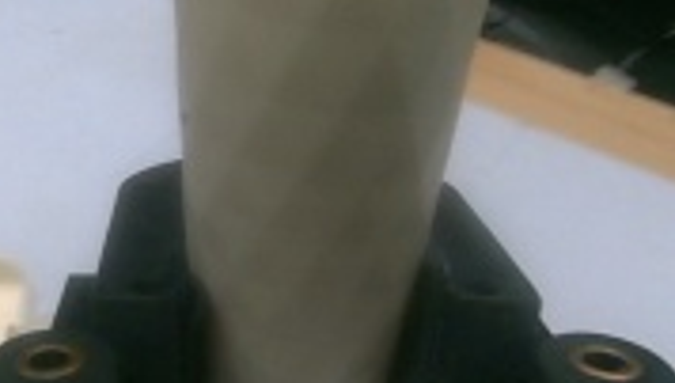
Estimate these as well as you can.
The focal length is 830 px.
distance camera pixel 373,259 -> The camera is 7.7 cm from pixel 373,259.
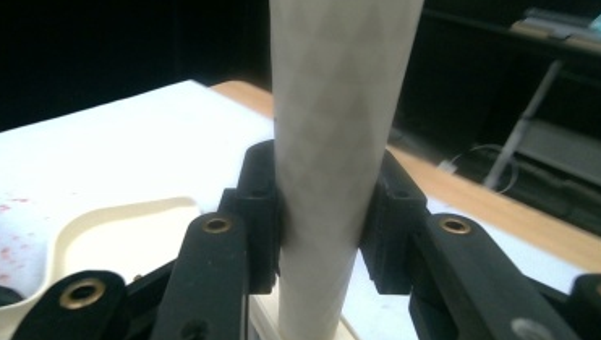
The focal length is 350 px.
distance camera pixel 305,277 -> The camera is 9.7 cm from pixel 305,277.
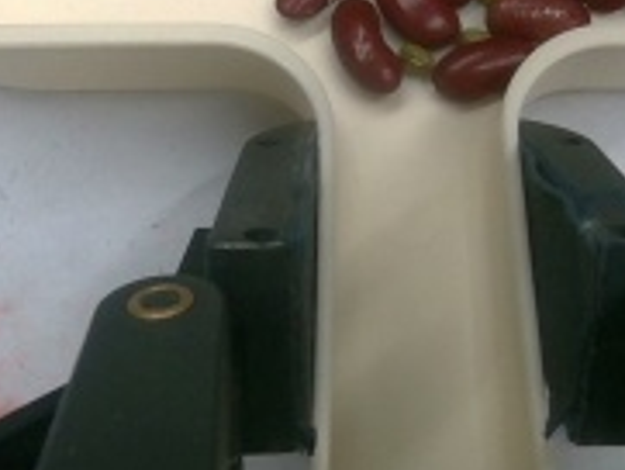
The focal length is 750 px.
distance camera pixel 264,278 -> The camera is 6.9 cm from pixel 264,278.
